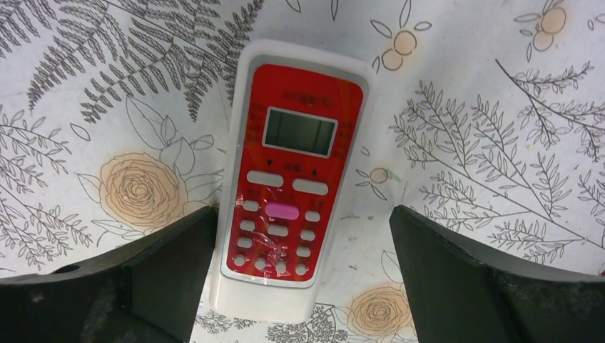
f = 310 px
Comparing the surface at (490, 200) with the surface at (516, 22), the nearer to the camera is the surface at (516, 22).
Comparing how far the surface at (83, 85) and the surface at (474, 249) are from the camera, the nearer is the surface at (474, 249).
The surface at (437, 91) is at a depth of 13.3 cm.
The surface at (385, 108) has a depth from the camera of 13.5 cm.
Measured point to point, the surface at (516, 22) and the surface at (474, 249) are 9.7 cm apart.
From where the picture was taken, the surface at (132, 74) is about 12.5 cm away.
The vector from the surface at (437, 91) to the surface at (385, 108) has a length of 2.3 cm.
